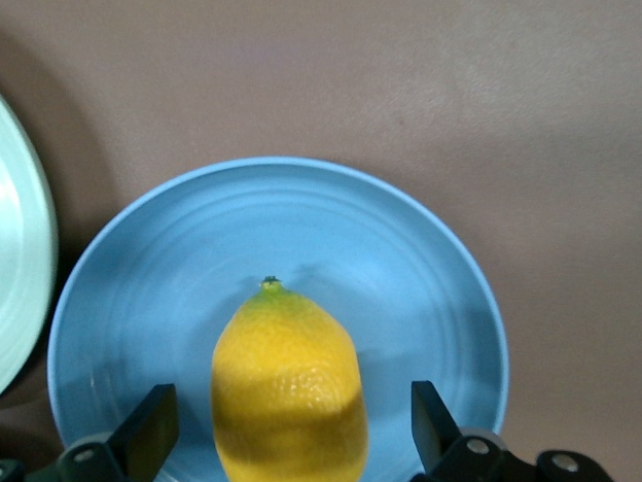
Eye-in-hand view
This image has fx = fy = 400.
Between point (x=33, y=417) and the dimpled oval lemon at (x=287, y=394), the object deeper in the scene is point (x=33, y=417).
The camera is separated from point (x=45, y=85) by 171 mm.
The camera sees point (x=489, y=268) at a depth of 188 mm.
